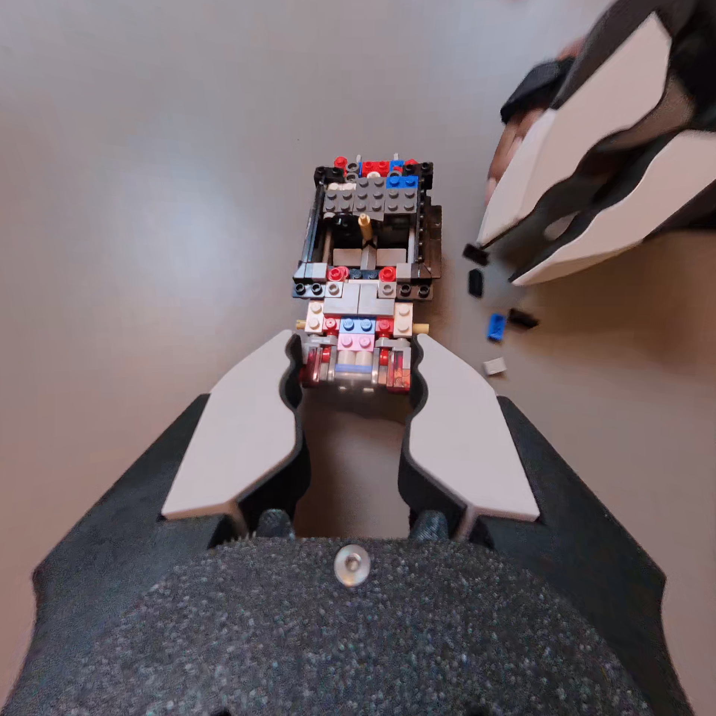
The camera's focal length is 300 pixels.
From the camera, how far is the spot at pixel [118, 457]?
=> approx. 13.2 cm
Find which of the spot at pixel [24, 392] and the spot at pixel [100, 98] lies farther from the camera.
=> the spot at pixel [100, 98]
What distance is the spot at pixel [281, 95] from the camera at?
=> approx. 20.0 cm
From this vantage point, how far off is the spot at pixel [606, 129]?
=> approx. 12.5 cm
